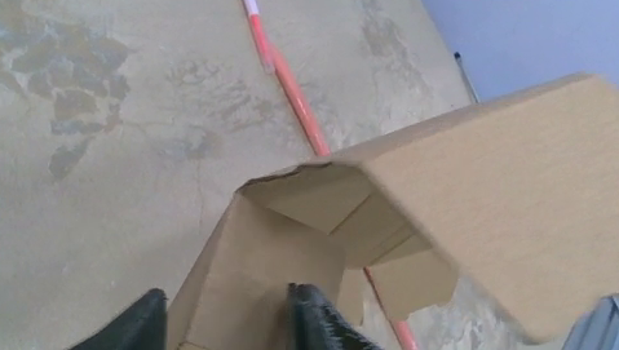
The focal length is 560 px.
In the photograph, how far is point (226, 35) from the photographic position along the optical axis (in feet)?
1.48

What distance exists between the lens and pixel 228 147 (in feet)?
1.32

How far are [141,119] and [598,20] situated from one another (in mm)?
587

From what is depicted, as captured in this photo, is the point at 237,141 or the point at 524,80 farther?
the point at 524,80

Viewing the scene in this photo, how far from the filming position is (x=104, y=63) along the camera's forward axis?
356 millimetres

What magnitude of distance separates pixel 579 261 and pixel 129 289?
25.4 centimetres

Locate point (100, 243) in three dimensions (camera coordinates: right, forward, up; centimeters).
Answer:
(-11.9, 30.3, -3.9)

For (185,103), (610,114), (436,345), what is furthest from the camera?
(436,345)

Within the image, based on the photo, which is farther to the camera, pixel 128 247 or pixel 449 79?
pixel 449 79

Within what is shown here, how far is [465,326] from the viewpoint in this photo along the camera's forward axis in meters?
0.53

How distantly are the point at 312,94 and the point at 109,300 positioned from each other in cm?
27.3

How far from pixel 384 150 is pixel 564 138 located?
43 mm

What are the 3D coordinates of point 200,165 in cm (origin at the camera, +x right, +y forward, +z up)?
(-7.5, 37.8, 0.6)

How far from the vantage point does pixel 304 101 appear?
0.47m

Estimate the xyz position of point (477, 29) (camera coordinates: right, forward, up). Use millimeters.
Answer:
(223, 776, 196)

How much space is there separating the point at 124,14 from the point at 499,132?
0.33 metres

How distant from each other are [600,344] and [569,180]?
0.68 meters

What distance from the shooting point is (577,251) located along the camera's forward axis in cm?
11.0

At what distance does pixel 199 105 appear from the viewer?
1.314 feet

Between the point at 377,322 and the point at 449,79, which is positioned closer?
the point at 377,322

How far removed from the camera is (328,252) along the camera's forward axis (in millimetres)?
201

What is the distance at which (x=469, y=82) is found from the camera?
2.470ft

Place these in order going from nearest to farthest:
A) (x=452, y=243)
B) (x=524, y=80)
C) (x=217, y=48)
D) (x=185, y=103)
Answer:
(x=452, y=243) < (x=185, y=103) < (x=217, y=48) < (x=524, y=80)
